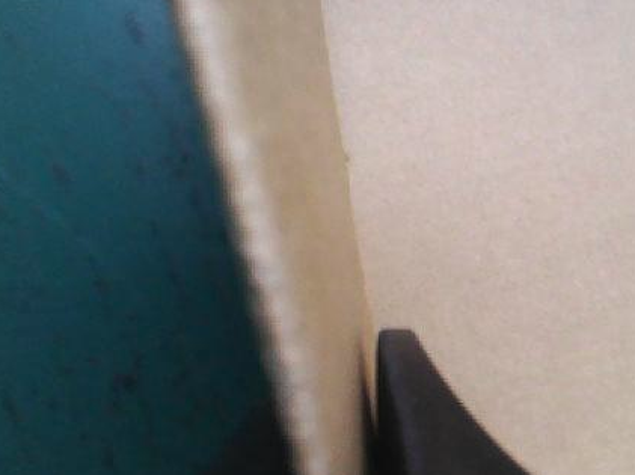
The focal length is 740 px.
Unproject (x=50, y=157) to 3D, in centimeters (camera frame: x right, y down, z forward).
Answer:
(-5.8, -1.7, 16.4)

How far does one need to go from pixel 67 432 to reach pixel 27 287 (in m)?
0.035

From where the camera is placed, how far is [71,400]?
17.7 centimetres

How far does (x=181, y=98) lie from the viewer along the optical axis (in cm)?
16.1

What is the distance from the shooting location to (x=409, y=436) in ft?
0.282

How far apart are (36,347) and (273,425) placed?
0.334 ft

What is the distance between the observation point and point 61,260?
16.9cm

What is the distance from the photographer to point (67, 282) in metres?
0.170

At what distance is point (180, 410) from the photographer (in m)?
0.177

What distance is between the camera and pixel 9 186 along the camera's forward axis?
16.5cm

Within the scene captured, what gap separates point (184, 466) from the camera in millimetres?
180

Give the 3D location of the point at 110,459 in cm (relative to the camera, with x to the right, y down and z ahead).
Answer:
(-4.8, 5.1, 18.0)

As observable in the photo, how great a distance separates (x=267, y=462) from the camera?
8.2 centimetres

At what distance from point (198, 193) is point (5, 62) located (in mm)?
48

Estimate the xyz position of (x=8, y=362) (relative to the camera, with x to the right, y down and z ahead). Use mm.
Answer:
(-69, 28, 175)
